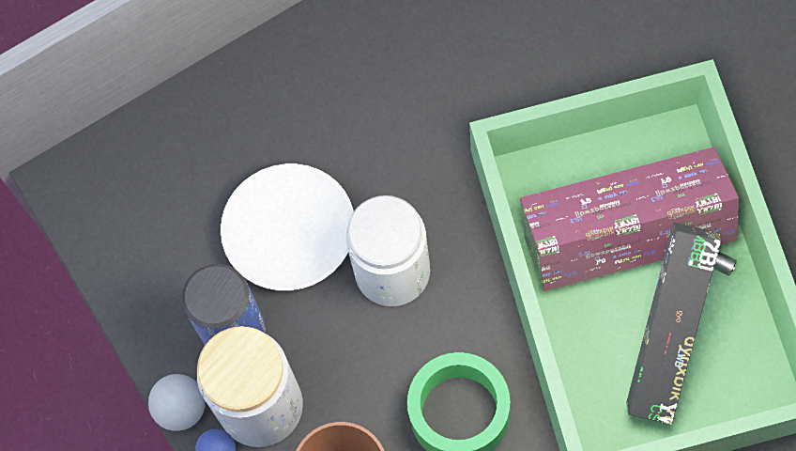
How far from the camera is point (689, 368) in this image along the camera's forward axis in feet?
5.419

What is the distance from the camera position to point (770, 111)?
1.748 meters

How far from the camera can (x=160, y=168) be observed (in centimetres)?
176.8

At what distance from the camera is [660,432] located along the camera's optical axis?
1631mm

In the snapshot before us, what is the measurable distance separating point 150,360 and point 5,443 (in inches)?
29.69

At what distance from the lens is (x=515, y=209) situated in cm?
172.3

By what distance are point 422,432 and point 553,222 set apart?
24.5 centimetres

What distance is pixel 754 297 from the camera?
1.674 meters

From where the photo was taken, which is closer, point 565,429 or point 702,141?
point 565,429

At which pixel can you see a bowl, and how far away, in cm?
[286,226], 173.1 cm

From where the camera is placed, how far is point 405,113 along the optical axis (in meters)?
1.773

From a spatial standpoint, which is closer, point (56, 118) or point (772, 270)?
point (772, 270)

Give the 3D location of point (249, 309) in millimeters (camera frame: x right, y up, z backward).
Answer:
(-145, -82, -1595)

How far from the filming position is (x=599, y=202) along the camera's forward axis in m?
1.637

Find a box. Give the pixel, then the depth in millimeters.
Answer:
[626, 217], 1620 millimeters

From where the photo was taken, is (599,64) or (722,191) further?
(599,64)

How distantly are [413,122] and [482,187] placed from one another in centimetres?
10.7

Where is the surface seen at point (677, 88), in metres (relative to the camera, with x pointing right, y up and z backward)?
(0.290, 0.142, -1.702)

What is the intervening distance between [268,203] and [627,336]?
0.401 metres
